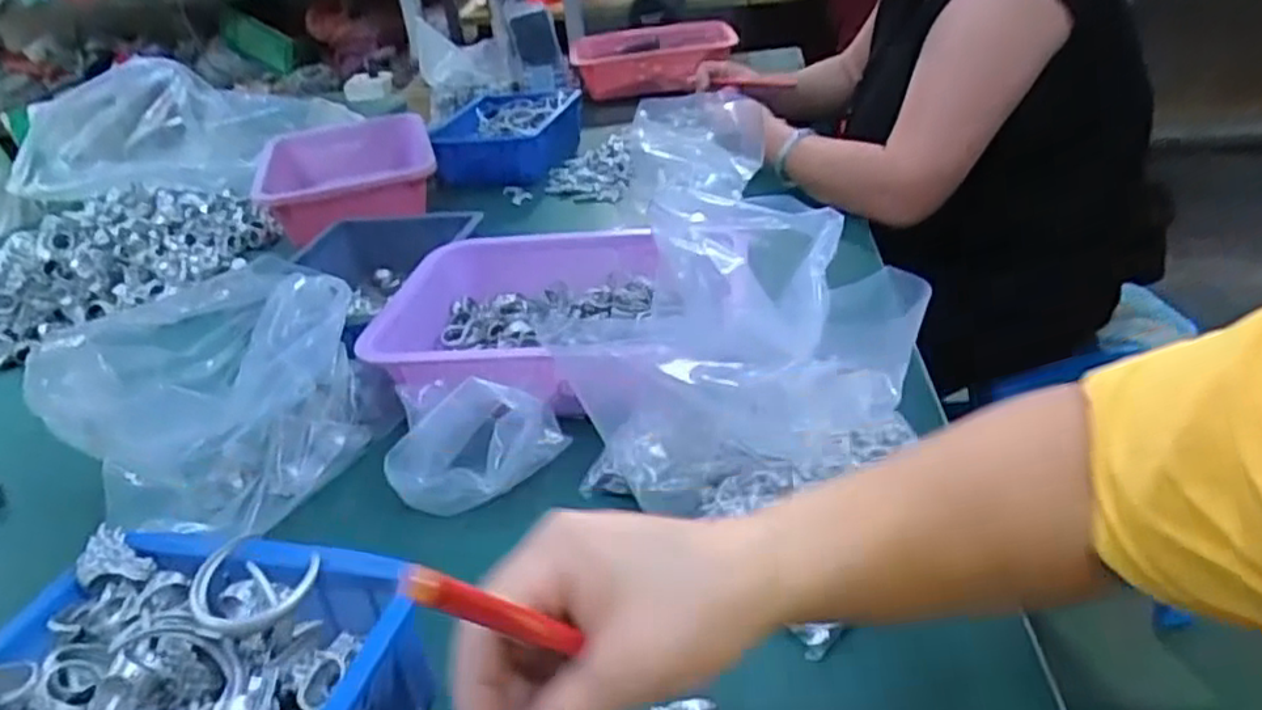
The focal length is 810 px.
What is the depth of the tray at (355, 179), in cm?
112.7
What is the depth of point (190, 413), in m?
0.565
